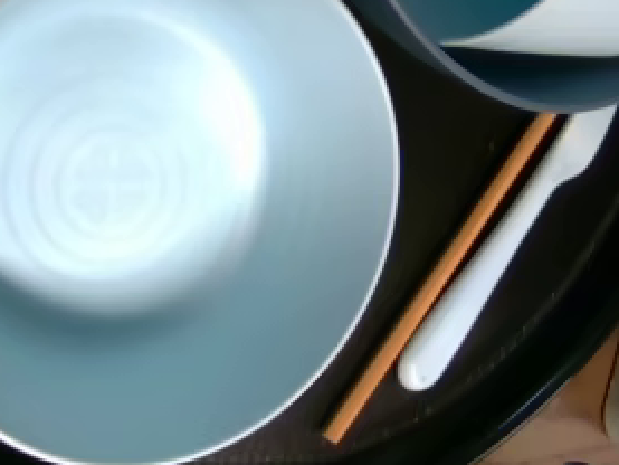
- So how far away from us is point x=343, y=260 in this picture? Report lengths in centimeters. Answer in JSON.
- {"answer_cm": 19.4}
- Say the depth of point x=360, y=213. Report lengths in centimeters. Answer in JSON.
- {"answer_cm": 19.1}
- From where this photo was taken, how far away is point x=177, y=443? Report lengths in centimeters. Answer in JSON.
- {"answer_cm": 17.1}
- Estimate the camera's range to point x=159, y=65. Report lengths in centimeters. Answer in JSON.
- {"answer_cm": 18.7}
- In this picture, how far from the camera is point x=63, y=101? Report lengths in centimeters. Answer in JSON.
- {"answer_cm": 17.5}
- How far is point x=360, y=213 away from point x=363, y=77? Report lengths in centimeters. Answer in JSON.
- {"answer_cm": 3.5}
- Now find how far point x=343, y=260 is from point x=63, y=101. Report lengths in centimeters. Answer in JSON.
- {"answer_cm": 8.2}
